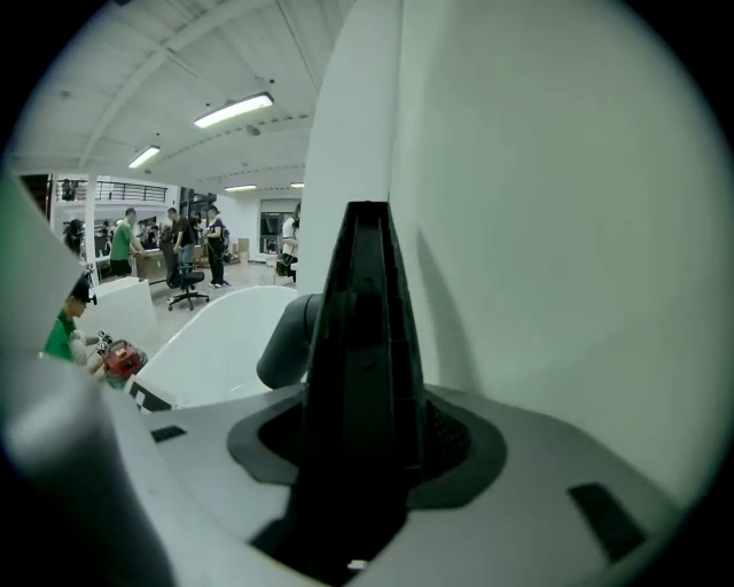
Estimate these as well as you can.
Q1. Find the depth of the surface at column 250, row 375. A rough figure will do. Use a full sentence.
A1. Looking through the camera, the surface at column 250, row 375 is about 0.92 m away.

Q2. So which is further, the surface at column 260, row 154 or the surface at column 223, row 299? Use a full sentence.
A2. As for the surface at column 260, row 154 and the surface at column 223, row 299, the farther away is the surface at column 260, row 154.

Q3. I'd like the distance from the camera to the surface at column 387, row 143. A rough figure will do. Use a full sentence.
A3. In this image, the depth of the surface at column 387, row 143 is roughly 0.33 m.

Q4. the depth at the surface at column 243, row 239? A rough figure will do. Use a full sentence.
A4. Judging by eye, the surface at column 243, row 239 is 5.76 m from the camera.

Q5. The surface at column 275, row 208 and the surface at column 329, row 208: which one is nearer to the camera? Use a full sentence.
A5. Comparing the surface at column 275, row 208 and the surface at column 329, row 208, the smaller distance from the camera belongs to the surface at column 329, row 208.

